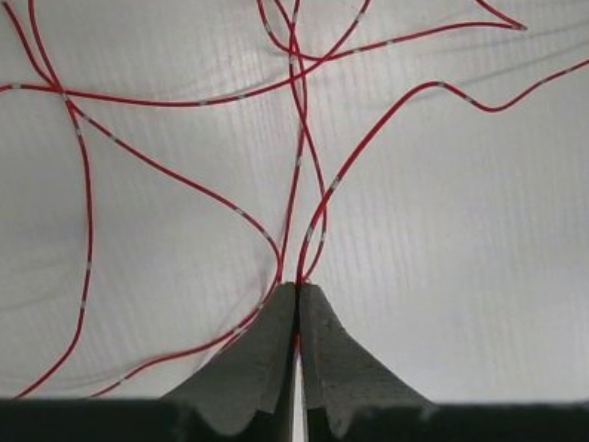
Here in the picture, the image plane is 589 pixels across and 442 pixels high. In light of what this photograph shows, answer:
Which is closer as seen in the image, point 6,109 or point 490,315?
point 6,109

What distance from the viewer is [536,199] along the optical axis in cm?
26.2

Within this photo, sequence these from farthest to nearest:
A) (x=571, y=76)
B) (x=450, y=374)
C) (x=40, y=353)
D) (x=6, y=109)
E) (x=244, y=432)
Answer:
(x=450, y=374), (x=571, y=76), (x=40, y=353), (x=6, y=109), (x=244, y=432)

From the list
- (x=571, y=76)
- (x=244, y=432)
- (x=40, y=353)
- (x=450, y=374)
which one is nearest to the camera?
(x=244, y=432)

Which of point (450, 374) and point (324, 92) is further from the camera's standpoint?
point (450, 374)

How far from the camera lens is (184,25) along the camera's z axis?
8.35 inches

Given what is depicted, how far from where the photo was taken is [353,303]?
0.254 metres

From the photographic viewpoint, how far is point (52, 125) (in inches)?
8.26

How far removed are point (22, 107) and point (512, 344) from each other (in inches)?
9.32

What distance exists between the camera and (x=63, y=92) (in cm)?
20.8

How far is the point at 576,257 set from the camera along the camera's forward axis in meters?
0.274

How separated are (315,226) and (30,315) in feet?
0.385

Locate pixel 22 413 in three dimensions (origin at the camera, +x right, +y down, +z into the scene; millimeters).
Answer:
(-16, 11, 33)

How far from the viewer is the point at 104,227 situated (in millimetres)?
222

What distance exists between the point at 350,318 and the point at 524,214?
0.302 feet

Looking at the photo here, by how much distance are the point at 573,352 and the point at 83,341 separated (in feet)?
0.761

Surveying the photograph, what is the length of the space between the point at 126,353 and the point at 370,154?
129 millimetres

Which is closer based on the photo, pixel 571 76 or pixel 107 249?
pixel 107 249

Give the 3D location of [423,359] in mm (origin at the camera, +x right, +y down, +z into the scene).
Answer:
(58, 65, 269)

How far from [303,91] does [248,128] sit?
0.026m

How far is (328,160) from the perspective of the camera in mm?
236

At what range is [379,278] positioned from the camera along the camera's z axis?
0.253m

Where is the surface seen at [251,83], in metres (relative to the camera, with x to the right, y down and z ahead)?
(-0.018, -0.052, 0.222)
